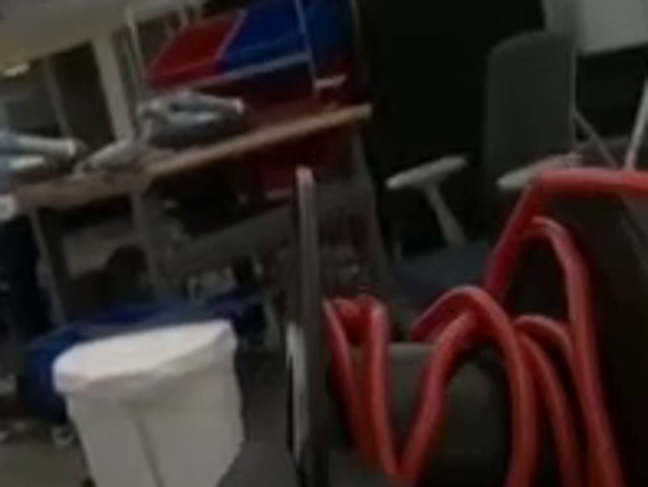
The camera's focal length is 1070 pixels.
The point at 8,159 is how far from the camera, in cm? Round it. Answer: 377 cm
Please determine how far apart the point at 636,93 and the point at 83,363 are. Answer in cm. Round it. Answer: 304 cm
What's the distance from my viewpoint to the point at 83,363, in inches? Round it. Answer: 100 in
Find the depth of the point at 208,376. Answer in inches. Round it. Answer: 98 in
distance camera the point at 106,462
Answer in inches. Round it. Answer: 100 in
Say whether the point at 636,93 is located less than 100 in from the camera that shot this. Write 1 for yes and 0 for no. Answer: 0
